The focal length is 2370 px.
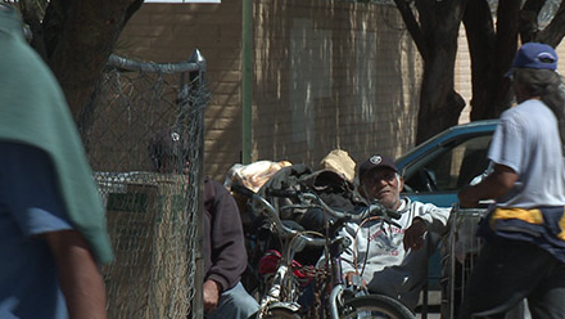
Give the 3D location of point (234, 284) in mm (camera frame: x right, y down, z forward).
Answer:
(-249, 647, 12237)

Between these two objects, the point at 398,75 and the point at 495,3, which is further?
the point at 495,3

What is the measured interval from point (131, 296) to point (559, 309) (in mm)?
1932

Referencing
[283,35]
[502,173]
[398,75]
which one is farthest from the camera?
[398,75]

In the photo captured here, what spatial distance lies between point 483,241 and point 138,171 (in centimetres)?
172

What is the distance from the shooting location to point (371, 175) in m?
13.4

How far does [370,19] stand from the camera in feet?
112

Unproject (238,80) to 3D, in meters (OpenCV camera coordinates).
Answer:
(-0.44, -0.78, 23.48)

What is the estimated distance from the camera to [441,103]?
27.8 meters

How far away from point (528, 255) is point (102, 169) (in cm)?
406

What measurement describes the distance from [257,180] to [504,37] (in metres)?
15.0

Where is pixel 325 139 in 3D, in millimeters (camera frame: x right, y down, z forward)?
(550, -254, 30262)

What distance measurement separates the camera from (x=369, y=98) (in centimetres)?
3421

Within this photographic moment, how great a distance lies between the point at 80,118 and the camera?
32.4 ft

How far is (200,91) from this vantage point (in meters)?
11.3

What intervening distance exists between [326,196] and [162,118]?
2.21 m

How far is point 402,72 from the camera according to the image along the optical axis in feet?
123

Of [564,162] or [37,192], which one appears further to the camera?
[564,162]

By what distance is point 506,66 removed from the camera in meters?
29.2

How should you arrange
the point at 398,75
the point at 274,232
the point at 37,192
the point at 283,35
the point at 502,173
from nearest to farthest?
the point at 37,192, the point at 502,173, the point at 274,232, the point at 283,35, the point at 398,75

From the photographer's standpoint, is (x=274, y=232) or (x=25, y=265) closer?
(x=25, y=265)

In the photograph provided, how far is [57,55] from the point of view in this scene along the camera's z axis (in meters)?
9.40

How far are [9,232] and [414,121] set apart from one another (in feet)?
113
